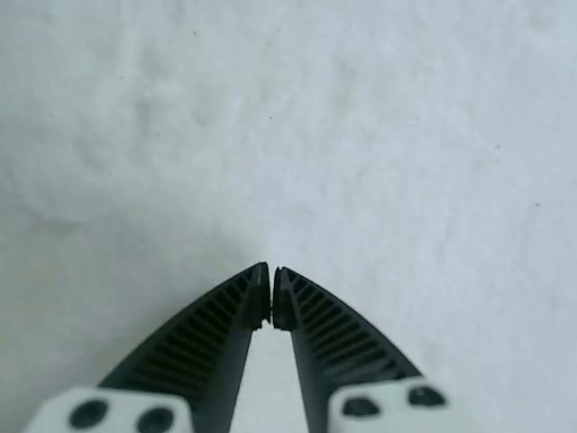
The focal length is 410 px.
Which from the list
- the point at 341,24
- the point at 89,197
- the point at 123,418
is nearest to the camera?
the point at 123,418

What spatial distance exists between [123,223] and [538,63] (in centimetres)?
20.1

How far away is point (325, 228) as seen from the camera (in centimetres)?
17.1

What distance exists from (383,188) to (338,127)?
32 millimetres

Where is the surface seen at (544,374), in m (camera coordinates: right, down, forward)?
(0.126, 0.079, 0.197)

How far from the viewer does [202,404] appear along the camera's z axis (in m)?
0.081

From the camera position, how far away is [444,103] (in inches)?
7.24

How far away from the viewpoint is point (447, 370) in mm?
183

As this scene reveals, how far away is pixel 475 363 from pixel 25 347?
18.3 cm

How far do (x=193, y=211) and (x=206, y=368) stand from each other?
7.9 cm

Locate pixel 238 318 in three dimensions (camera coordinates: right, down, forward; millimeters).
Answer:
(-12, 28, 106)

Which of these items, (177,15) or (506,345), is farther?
(506,345)

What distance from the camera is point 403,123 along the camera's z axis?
179 millimetres

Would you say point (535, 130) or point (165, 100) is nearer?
point (165, 100)

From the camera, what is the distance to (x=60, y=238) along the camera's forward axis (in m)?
0.147

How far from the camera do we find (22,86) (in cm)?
14.5

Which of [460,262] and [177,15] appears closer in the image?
[177,15]

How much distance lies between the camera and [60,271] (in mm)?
147

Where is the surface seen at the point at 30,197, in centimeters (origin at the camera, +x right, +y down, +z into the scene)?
(-9.0, -0.5, 14.6)

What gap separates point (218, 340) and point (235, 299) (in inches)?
0.73

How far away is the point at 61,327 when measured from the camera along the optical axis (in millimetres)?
146

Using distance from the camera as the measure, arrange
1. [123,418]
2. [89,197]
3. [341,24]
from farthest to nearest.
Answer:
[341,24]
[89,197]
[123,418]

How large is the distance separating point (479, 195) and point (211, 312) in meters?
0.138
